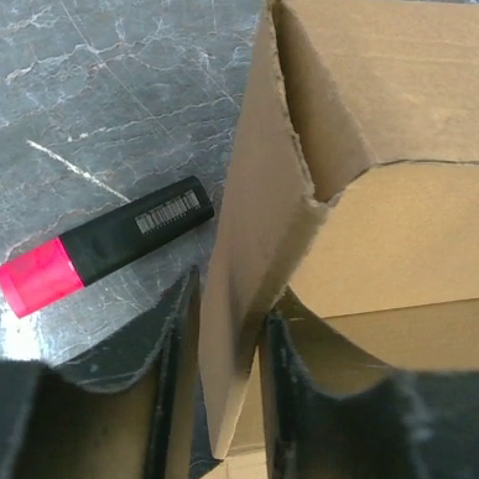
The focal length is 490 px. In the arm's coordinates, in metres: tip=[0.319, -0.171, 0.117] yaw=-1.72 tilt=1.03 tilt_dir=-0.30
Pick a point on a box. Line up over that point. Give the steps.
Box: at (415, 123)
Going straight down, the gripper lands at: (228, 277)
Error right in the image ≈ 0.020 m
Error up in the image ≈ 0.028 m
Image right, in the arm's axes = (cos(yaw), sin(yaw)) = (cos(-1.72), sin(-1.72)) = (-0.149, -0.989)
Image up, in the arm's axes = (-sin(yaw), cos(yaw)) = (0.989, -0.149)
Move = error right * image right + error up * image up = 0.020 * (-0.149, -0.989) + 0.028 * (0.989, -0.149) = (0.025, -0.024) m
Target = tip + move = (0.319, -0.171) + (0.025, -0.024) = (0.344, -0.195) m
Distance to move = sqrt(0.025^2 + (-0.024)^2) = 0.035 m
Already lined up (within 0.02 m)? 0.035 >= 0.02, so no
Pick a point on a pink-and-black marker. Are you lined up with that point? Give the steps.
Pink-and-black marker: at (79, 258)
Going straight down, the gripper lands at: (228, 277)
Error right in the image ≈ -0.050 m
Error up in the image ≈ 0.010 m
Image right, in the arm's axes = (cos(yaw), sin(yaw)) = (cos(-1.72), sin(-1.72)) = (-0.149, -0.989)
Image up, in the arm's axes = (-sin(yaw), cos(yaw)) = (0.989, -0.149)
Move = error right * image right + error up * image up = -0.050 * (-0.149, -0.989) + 0.010 * (0.989, -0.149) = (0.017, 0.048) m
Target = tip + move = (0.319, -0.171) + (0.017, 0.048) = (0.336, -0.123) m
Distance to move = sqrt(0.017^2 + 0.048^2) = 0.051 m
Lined up (within 0.02 m)? 0.051 >= 0.02, so no
